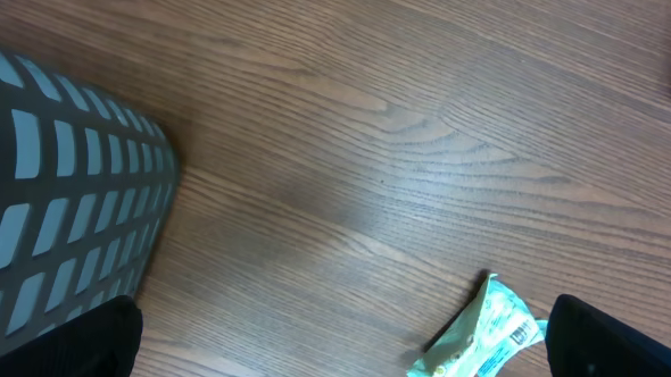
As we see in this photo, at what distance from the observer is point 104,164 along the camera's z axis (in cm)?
18.9

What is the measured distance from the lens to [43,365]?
6.5 centimetres

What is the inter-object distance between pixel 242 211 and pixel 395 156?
0.497ft

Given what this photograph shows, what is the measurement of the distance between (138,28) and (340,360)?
0.365m

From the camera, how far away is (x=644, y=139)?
34.4 cm

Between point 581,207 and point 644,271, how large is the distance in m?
0.089

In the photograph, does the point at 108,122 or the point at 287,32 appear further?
the point at 287,32

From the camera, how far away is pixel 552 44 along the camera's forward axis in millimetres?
339

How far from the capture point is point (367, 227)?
13.68 inches

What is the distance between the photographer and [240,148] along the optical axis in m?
0.342

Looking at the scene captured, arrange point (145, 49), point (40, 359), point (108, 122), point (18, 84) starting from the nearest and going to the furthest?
point (40, 359), point (18, 84), point (108, 122), point (145, 49)

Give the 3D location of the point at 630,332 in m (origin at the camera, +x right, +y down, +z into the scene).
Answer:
(0.059, 0.029, 0.073)

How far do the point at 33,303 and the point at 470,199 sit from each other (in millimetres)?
322

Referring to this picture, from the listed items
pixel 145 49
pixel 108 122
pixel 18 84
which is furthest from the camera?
pixel 145 49

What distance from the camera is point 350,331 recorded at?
13.92 inches

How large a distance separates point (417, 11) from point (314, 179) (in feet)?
0.595

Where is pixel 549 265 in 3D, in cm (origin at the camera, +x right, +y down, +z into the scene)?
(20.5, 7.3, 35.1)

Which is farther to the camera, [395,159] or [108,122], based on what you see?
[395,159]

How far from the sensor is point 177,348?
0.354m

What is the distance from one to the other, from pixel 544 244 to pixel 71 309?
0.375 metres

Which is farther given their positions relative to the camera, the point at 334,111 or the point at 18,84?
the point at 334,111

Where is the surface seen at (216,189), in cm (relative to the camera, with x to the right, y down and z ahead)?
(-11.1, 0.1, 34.5)

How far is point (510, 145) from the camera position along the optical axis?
0.344 m
